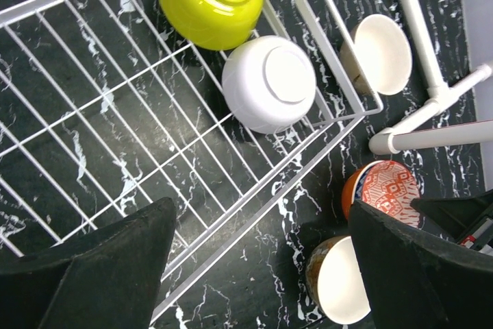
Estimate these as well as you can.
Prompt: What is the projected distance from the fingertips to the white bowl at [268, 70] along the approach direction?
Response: 18.0 centimetres

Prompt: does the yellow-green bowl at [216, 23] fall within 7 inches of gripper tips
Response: no

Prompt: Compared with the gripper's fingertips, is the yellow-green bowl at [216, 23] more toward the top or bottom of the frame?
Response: top

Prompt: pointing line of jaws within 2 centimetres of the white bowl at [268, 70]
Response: no

